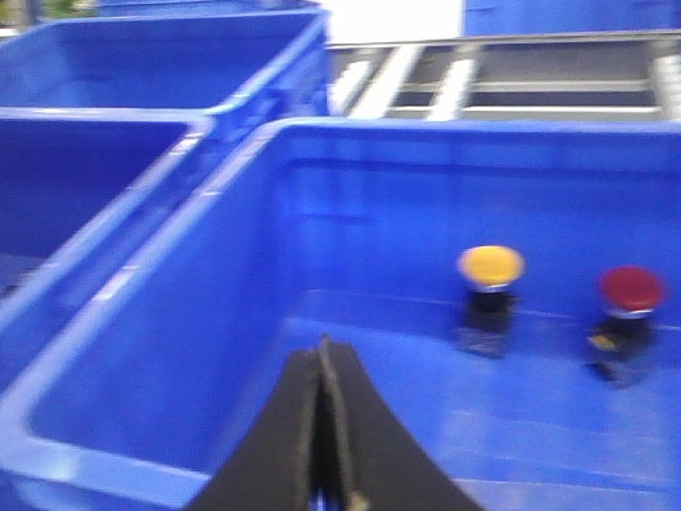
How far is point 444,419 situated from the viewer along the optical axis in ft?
1.393

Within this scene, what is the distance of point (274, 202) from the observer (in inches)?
18.61

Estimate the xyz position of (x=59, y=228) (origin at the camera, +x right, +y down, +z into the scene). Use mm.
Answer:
(-261, -25, 594)

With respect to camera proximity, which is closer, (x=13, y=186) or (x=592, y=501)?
(x=592, y=501)

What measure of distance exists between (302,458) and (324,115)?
26.68 inches

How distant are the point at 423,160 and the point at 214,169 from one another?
16.4 cm

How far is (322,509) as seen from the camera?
0.104 m

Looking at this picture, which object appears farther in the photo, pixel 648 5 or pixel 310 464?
pixel 648 5

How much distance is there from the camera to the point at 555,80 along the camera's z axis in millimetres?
895

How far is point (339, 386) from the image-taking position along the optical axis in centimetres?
9.8

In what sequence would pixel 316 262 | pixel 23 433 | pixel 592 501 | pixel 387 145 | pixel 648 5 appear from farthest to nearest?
pixel 648 5 → pixel 316 262 → pixel 387 145 → pixel 592 501 → pixel 23 433

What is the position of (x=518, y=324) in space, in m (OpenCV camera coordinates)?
(0.130, 0.050, 0.484)

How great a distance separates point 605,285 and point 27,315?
0.330 m

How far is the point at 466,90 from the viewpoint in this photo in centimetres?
85.7

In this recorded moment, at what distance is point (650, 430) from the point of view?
403mm

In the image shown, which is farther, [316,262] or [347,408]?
[316,262]

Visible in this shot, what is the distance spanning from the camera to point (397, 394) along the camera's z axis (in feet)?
1.461

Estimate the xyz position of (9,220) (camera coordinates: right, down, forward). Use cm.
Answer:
(-31.6, -3.3, 61.0)

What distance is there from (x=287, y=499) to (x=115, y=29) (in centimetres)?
85.4

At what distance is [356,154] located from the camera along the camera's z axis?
460 mm

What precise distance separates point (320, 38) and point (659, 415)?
46.6cm

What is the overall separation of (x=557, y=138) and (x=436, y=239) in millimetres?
114

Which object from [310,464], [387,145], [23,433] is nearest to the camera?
[310,464]
